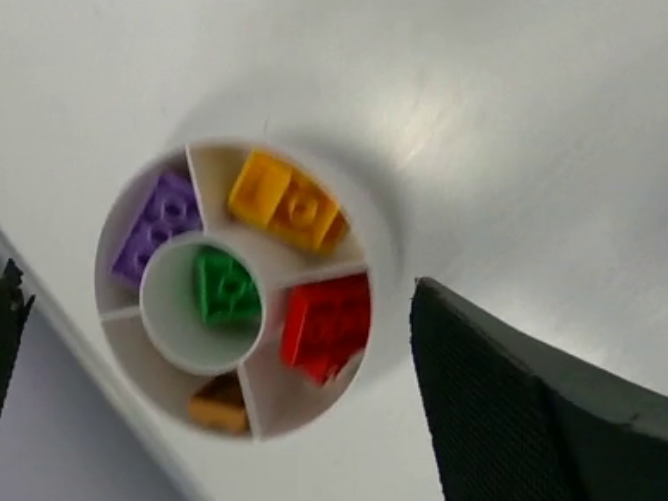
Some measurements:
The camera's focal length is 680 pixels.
[request] On which side, left or right, of the fingers is the red lego?
[reply] right
[request] From the fingertips, how far forward (along the gripper axis) is the purple brick? Measure in centimetres.
[reply] 14.2 cm
[request] Where does the purple brick sit, left or right, with respect to the gripper?
[reply] left
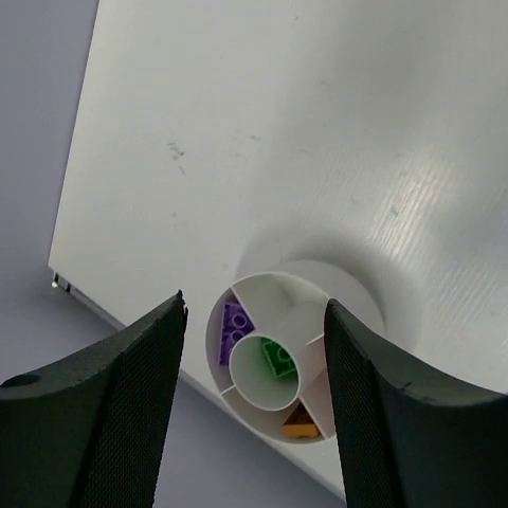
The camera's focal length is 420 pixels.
[request] On which side, left or right, of the fingers is the purple lego at pixel (236, 325)?
[reply] left
[request] From the fingertips, how far forward (along the gripper axis) is the purple lego at pixel (236, 325)? Measure in centimetres.
[reply] 10.8 cm
[request] Where does the green lego at pixel (282, 364) sit, left or right, with respect to the gripper?
[reply] right
